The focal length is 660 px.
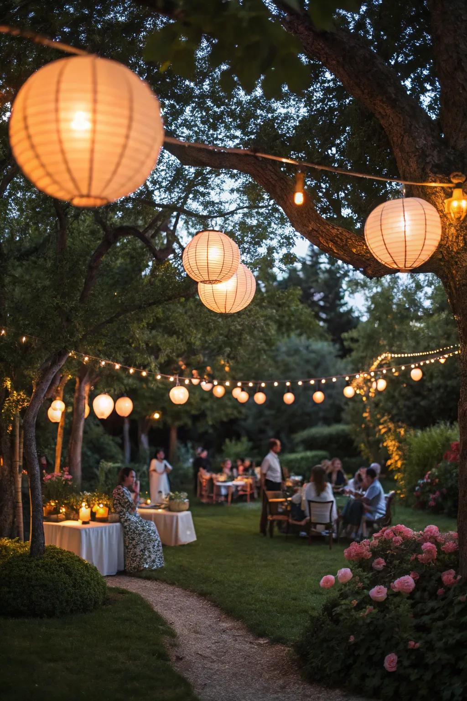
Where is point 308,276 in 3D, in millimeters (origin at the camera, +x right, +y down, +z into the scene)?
(4596, -4540, 40406)

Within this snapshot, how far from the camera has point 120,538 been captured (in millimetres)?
9562

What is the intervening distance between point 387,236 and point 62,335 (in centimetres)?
466

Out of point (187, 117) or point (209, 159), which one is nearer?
point (209, 159)

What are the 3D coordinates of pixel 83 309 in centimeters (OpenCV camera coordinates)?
(-185, -51, 809)

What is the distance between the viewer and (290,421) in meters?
28.3

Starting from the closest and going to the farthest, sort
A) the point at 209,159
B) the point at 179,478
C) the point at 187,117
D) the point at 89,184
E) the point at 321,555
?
the point at 89,184 < the point at 209,159 < the point at 187,117 < the point at 321,555 < the point at 179,478

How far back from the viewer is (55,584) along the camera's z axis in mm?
6680

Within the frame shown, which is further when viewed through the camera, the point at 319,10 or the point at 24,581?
the point at 24,581

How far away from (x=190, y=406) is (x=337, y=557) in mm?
12520

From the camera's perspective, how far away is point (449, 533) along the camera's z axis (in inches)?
228

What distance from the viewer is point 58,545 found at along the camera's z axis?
918 cm

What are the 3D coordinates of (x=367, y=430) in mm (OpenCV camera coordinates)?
(4776, 2840, 23391)

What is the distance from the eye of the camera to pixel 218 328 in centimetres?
1345

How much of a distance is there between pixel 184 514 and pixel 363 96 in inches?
326

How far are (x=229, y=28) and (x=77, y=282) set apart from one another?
5.75 metres

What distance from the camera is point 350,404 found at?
23781 mm

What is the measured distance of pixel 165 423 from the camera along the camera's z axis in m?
27.5

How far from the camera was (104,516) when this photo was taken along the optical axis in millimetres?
9641

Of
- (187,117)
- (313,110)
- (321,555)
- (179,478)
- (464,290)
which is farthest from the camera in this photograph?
(179,478)

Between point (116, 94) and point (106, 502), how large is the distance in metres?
8.24

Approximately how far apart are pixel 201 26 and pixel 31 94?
1.20 m

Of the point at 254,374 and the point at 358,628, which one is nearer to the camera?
the point at 358,628
